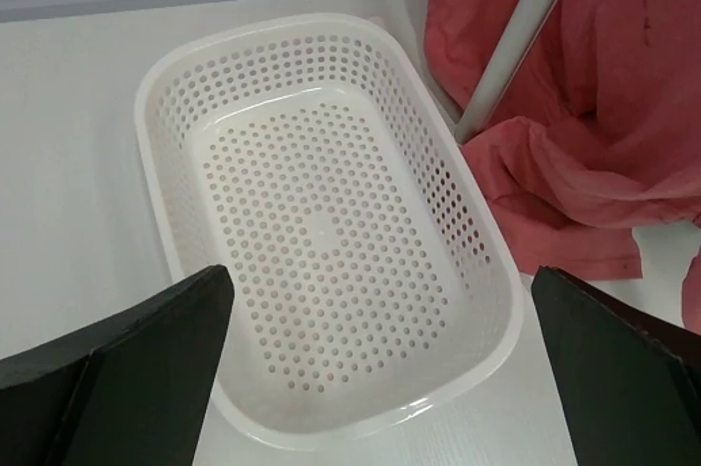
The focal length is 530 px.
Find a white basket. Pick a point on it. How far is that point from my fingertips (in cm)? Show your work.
Where the fingertips would meet: pixel (384, 282), depth ≈ 14.9 cm
White basket: pixel (305, 168), depth ≈ 51.7 cm
Ahead = object depth - fingertip depth = 51.7 - 14.9 = 36.8 cm
Right of the fingertips ≈ -8.2 cm
Down from the fingertips ≈ -6.3 cm
Total distance = √(ahead² + right² + down²) = √(36.8² + (-8.2)² + (-6.3)²) = 38.2 cm
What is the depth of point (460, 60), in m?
0.58
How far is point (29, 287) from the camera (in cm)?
44.0
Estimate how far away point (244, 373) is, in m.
0.42
